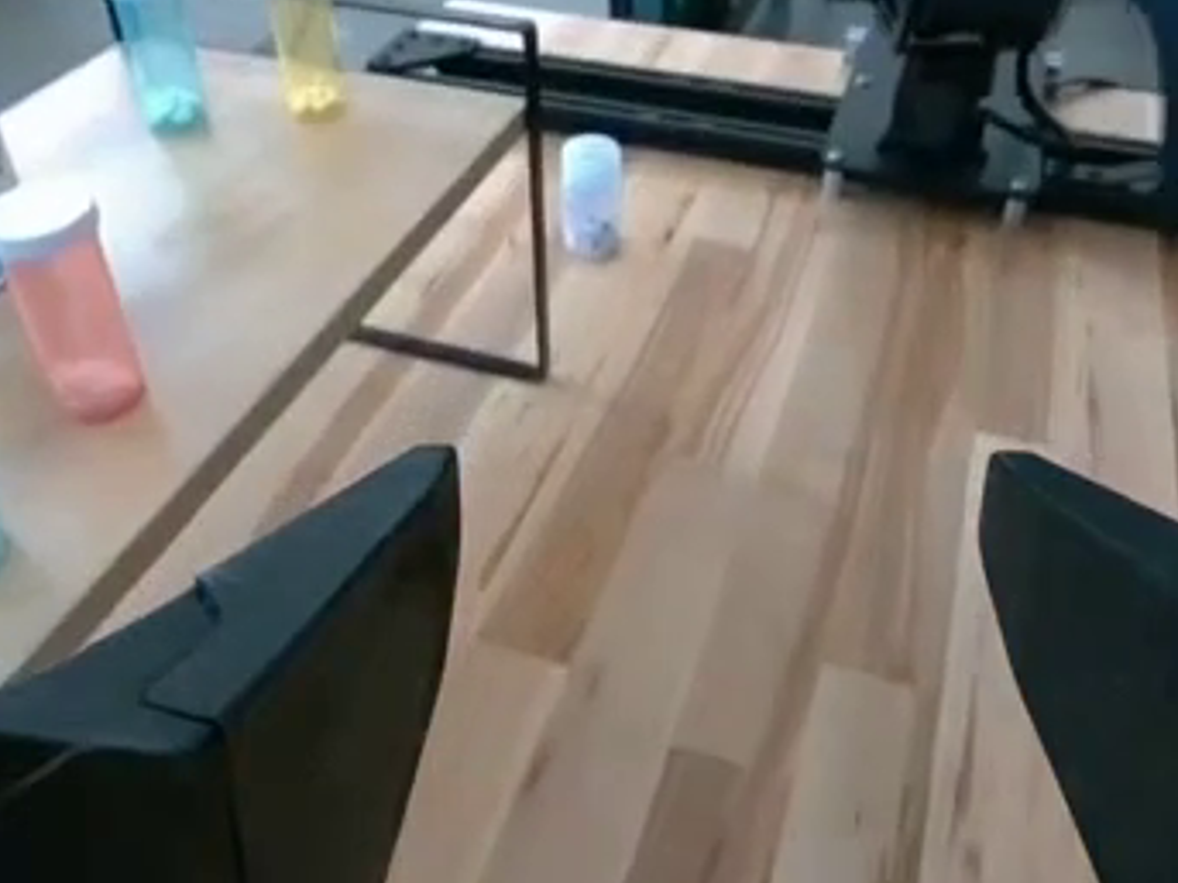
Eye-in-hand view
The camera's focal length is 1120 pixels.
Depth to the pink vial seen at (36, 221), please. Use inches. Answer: 10.6 in
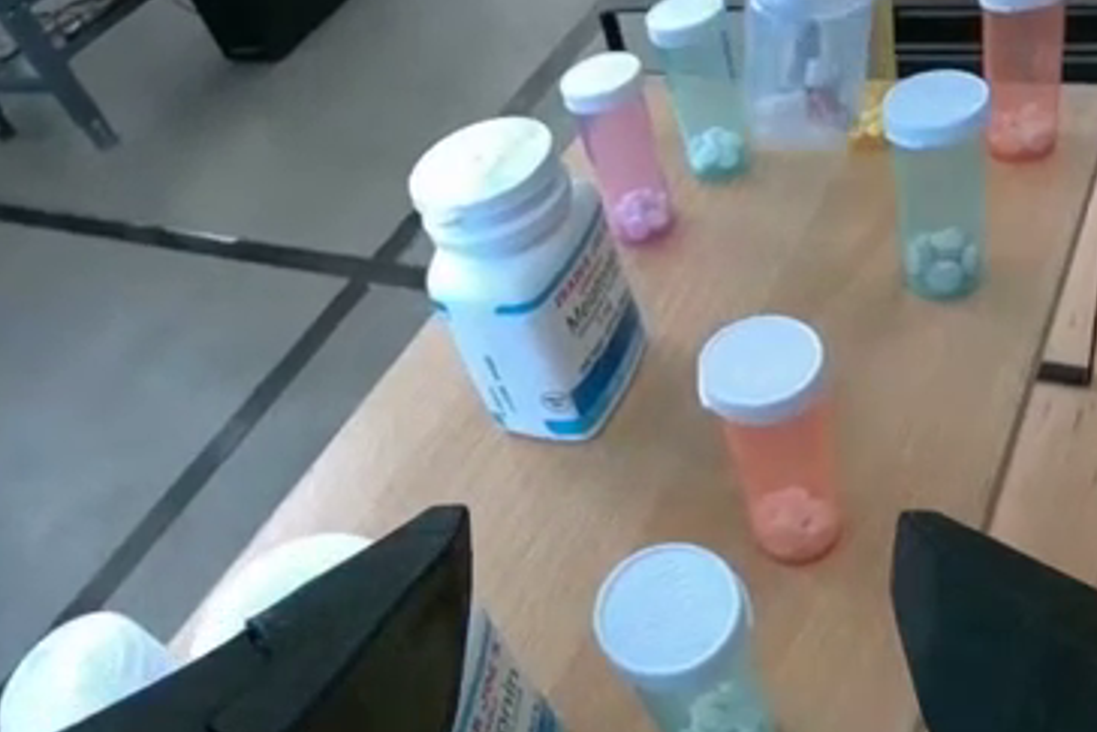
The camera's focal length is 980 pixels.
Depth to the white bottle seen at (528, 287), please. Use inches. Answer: 9.7 in
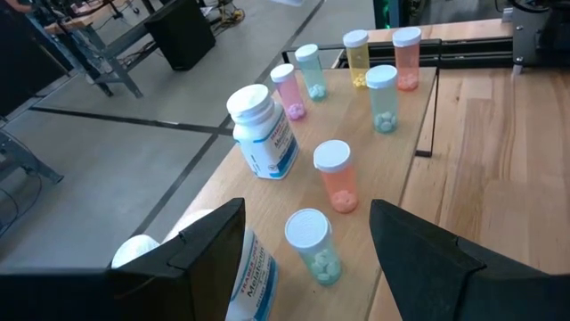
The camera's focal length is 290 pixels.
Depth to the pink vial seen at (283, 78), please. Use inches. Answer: 12.1 in
